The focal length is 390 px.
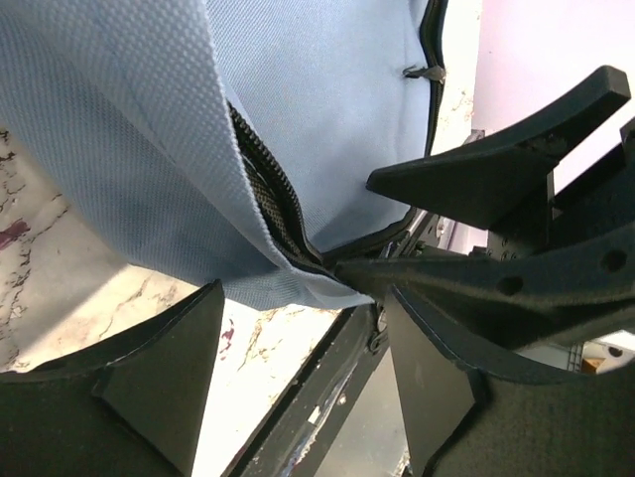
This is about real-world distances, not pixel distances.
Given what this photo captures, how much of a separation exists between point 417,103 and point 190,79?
9.35 inches

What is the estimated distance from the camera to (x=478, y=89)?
603 mm

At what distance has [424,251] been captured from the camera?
0.48 m

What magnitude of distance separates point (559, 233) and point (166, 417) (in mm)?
165

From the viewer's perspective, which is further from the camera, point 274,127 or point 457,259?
point 274,127

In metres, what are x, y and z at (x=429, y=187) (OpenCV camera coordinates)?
(0.059, -0.030, 0.211)

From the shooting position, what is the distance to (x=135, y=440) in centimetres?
7.9

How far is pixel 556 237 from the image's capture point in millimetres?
168

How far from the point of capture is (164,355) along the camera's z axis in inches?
3.65

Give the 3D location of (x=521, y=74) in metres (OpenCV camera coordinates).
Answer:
(0.291, -0.245, 0.558)

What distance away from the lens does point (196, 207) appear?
0.470ft

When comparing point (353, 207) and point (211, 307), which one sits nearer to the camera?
point (211, 307)

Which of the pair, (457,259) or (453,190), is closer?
(457,259)

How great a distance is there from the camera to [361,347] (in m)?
0.42

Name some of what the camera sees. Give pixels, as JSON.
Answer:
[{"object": "zipper", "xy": [272, 214]}]

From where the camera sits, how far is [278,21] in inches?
6.80

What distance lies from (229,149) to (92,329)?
107 millimetres

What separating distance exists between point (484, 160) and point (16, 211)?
0.627 feet
